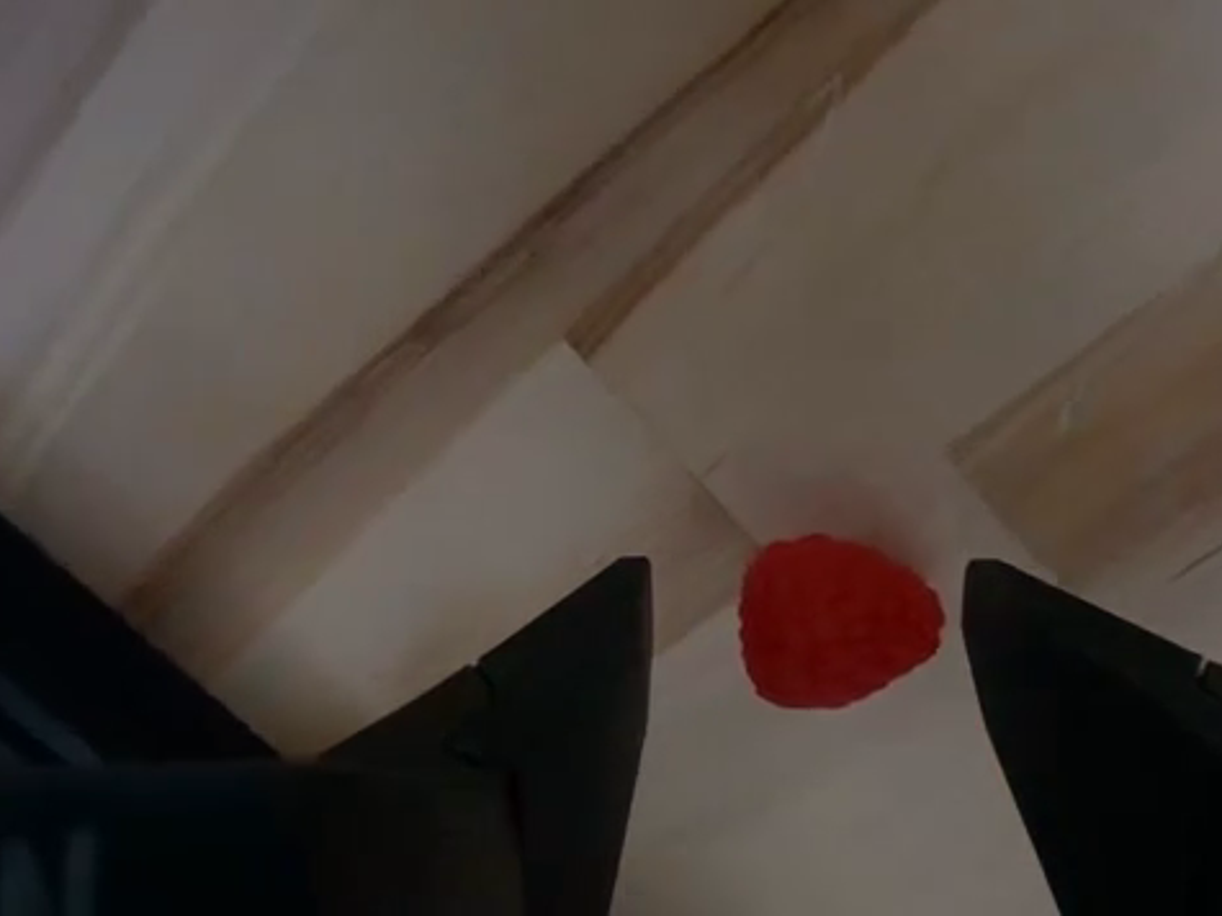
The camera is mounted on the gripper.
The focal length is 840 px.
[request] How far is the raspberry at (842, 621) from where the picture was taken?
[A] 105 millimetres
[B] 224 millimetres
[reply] A
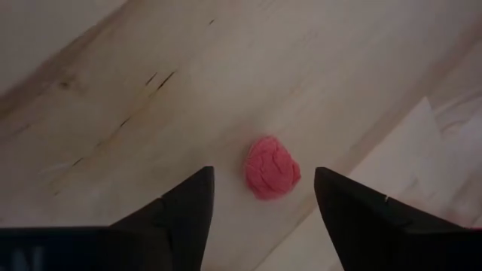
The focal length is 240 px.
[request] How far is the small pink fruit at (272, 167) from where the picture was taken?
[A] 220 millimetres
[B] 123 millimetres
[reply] B
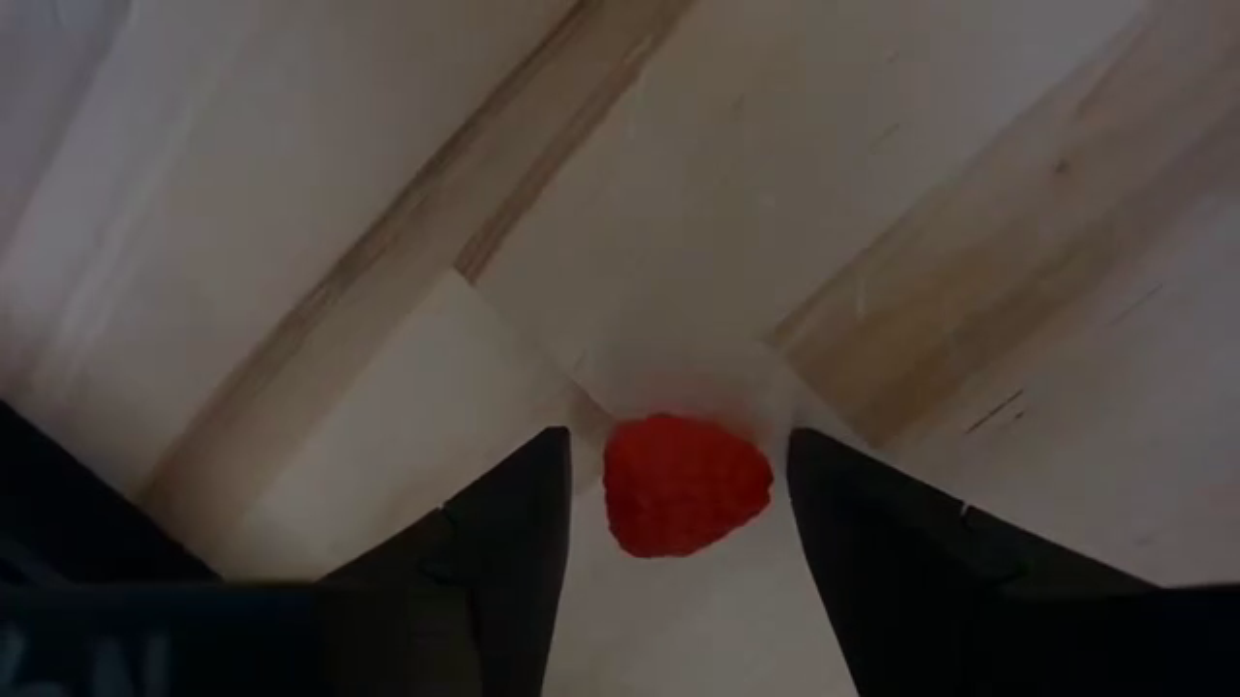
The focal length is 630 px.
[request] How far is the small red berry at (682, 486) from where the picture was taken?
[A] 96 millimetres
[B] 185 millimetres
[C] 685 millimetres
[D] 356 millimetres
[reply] A
